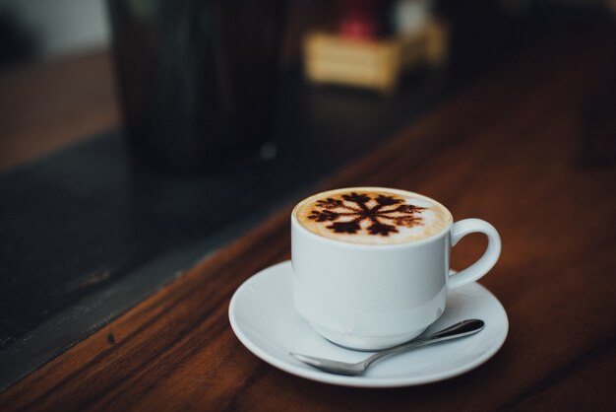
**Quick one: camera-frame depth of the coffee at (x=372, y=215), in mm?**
596mm

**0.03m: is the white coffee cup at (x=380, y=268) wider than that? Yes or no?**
yes

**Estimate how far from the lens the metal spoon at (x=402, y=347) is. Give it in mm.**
581mm

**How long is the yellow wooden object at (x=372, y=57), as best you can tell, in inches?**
6.0in

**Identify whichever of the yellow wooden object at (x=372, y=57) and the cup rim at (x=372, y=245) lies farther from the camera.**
the yellow wooden object

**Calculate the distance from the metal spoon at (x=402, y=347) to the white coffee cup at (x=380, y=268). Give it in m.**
0.049m

